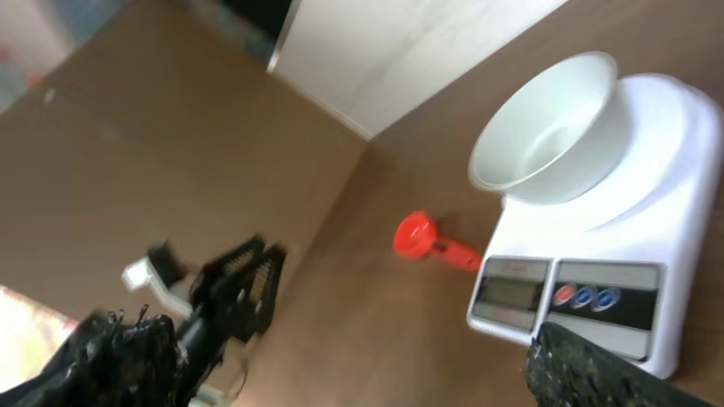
Which way should the white scale at 589,266 slide to get farther from the centre of the photo, left or right?
=> Right.
Pushing the white scale at 589,266 rightward: does that bring it nearer the image centre?
=> No.
Which word, right or left, makes 'the red scoop at 419,241 is not to the ___ of the gripper' true from the camera's view?
=> Left.
